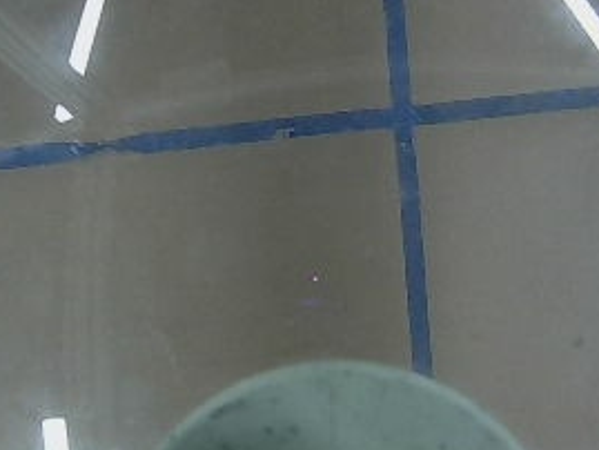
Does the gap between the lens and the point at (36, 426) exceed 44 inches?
No.

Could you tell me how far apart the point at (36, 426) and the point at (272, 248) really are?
5.5 inches.

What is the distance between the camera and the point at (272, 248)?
19.7 inches.

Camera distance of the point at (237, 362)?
19.8 inches.

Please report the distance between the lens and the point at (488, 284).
20.4 inches.

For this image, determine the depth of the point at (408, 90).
19.5 inches.

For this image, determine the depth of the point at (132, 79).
18.6 inches.

